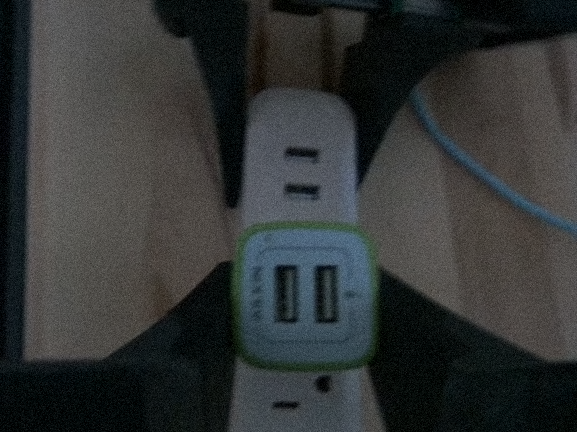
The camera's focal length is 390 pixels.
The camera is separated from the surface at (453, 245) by 18.7 cm.
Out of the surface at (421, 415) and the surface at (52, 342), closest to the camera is the surface at (421, 415).
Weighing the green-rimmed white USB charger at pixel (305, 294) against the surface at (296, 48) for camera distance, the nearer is the green-rimmed white USB charger at pixel (305, 294).
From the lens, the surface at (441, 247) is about 18.6 cm away.
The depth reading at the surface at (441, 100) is 19.4 cm.
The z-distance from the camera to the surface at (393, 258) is 18.2 cm.
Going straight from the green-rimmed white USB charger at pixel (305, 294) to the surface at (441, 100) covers 14.9 cm.
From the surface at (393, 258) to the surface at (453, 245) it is 3.0 cm.
